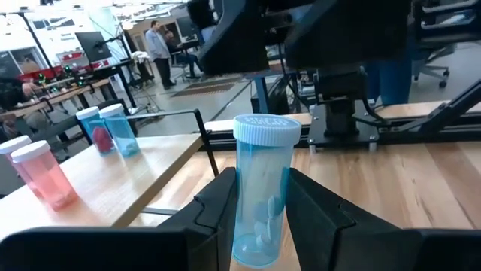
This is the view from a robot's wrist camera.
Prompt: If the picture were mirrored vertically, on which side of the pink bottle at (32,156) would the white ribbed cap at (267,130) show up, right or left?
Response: Right.

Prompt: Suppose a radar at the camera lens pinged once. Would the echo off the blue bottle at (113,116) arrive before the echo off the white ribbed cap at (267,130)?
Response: No.

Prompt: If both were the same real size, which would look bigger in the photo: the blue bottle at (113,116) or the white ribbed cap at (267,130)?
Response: The white ribbed cap.

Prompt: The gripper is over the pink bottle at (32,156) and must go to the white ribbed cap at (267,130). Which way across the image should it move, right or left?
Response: Right.

